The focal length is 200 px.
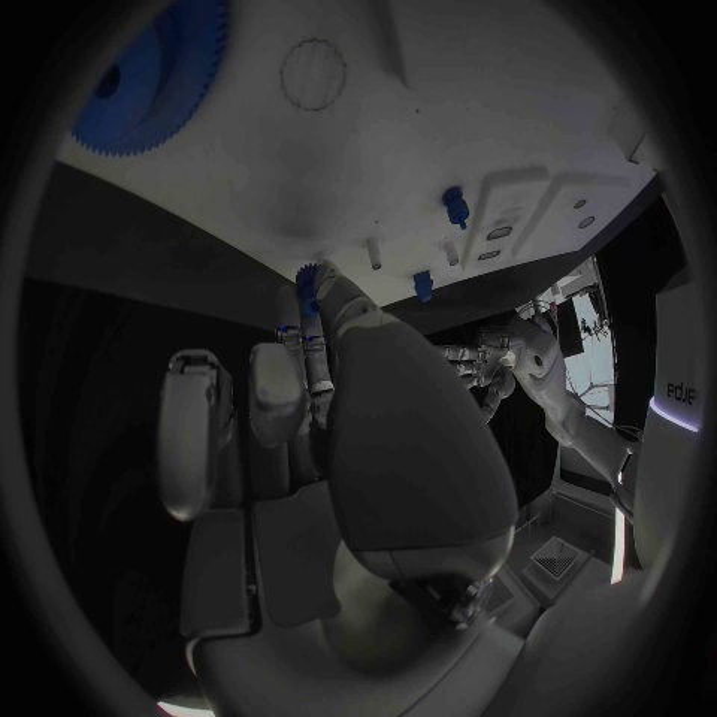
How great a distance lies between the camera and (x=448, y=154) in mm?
80

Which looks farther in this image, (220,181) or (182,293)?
(182,293)

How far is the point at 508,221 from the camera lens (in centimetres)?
12.3

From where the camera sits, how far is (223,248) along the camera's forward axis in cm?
11.2

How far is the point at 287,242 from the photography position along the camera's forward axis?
12.7 cm

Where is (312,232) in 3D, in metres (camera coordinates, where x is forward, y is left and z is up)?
(0.124, 0.027, 0.068)

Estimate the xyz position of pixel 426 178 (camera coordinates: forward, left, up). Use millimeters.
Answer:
(96, -43, 85)

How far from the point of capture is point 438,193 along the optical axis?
10.8 cm

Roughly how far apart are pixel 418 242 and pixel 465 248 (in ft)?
0.184

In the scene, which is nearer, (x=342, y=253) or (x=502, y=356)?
(x=342, y=253)

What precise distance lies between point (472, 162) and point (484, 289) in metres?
0.281

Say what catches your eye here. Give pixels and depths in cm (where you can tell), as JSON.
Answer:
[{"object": "thin white peg", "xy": [375, 247], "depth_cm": 14.5}, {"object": "blue gear", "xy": [154, 70]}]

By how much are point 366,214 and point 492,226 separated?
0.353 feet

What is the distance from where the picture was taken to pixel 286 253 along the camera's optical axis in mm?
136

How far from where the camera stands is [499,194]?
0.098 meters

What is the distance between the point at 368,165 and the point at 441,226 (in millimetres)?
84

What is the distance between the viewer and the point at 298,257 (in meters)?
0.145

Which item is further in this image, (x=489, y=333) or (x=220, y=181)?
(x=489, y=333)
